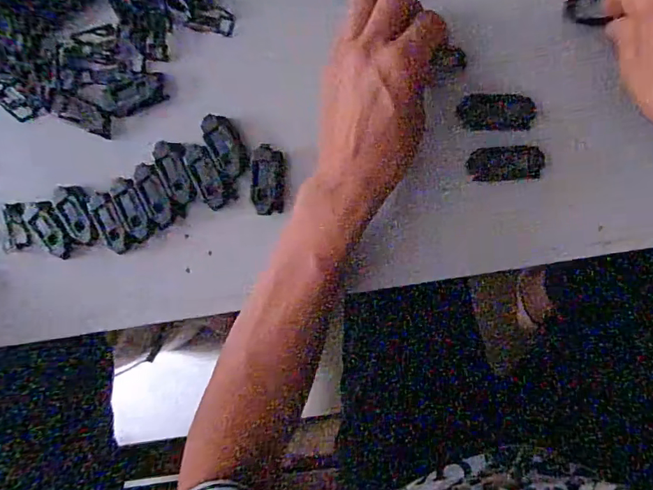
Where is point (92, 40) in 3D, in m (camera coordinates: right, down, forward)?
(-0.180, -0.165, 0.415)

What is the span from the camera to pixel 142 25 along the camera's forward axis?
0.400m

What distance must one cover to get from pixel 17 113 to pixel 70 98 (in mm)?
51

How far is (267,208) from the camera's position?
0.357m

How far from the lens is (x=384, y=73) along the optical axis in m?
0.260

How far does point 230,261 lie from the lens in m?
0.380

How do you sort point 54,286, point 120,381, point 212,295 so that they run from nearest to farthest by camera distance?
1. point 212,295
2. point 54,286
3. point 120,381

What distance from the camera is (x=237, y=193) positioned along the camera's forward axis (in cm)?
37.2

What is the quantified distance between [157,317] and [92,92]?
7.36 inches

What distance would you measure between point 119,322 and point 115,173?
117mm

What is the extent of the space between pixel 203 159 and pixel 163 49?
10.1 centimetres

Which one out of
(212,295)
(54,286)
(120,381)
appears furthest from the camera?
(120,381)

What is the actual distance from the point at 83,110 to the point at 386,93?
270mm

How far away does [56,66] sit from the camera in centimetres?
41.9

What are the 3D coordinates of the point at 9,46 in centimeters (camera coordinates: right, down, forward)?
(-24.4, -15.9, 42.5)

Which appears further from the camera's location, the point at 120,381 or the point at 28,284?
the point at 120,381

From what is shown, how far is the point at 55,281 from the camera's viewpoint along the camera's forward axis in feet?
1.397

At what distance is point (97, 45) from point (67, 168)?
102 mm

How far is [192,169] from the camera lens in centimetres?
37.8

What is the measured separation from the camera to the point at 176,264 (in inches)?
15.45

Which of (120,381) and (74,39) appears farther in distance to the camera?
(120,381)

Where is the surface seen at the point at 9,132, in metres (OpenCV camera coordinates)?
(-0.255, -0.095, 0.444)
